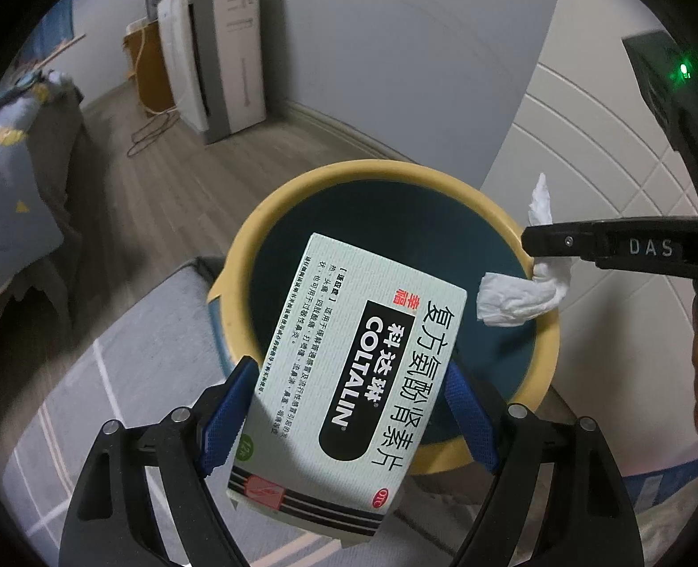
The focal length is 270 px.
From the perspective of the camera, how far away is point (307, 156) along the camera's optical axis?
703 millimetres

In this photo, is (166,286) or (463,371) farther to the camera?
(166,286)

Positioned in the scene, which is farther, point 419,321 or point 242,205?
point 242,205

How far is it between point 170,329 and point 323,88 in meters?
0.748

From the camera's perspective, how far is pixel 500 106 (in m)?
0.374

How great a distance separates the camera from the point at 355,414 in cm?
9.1

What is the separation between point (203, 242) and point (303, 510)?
0.556 m

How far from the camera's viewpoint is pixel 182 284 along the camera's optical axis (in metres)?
0.209

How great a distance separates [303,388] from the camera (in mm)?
92

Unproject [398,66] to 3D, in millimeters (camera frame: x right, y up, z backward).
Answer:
(107, 475, -454)

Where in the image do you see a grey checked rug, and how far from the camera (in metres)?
(142, 357), 0.173 metres

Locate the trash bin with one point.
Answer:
[270, 215]

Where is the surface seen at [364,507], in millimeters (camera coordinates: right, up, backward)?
(6, -86, -79)

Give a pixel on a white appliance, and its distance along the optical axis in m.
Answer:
(213, 69), 0.534 m

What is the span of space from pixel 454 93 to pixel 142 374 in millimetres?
641

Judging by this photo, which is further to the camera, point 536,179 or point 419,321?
point 536,179

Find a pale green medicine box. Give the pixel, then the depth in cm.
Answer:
(350, 384), 9.3 cm

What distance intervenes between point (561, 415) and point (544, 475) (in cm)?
14.6

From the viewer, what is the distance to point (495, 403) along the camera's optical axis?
0.241 feet

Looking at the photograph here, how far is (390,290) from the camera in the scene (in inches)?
3.96

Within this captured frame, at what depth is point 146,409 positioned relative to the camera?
0.153m
